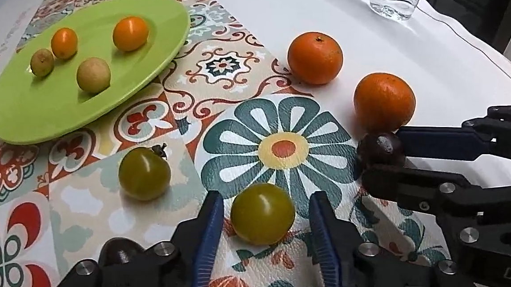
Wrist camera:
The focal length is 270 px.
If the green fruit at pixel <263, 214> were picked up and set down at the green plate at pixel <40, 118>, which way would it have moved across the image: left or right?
Left.
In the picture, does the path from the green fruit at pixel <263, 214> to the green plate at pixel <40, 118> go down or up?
Up.
